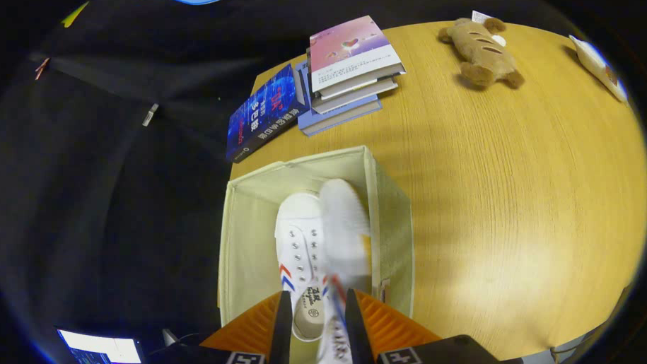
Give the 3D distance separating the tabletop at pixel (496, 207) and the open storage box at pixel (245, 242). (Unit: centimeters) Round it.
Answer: 35 cm
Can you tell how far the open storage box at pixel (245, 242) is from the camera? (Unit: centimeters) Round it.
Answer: 29 cm
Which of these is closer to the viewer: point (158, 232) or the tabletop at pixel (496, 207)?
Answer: the tabletop at pixel (496, 207)
